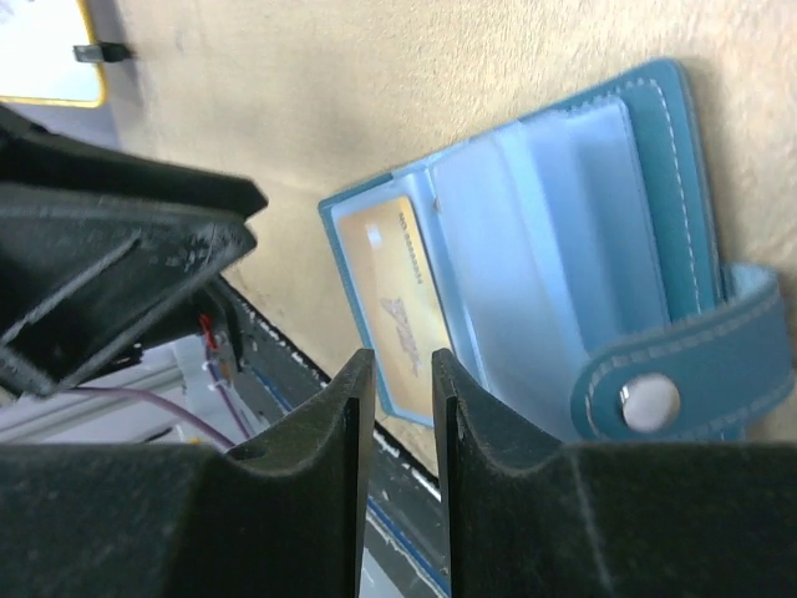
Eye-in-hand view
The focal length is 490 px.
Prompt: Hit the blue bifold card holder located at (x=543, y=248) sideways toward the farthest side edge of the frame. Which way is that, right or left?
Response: left

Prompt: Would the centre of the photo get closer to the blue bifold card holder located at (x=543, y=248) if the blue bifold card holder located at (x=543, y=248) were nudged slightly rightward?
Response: no

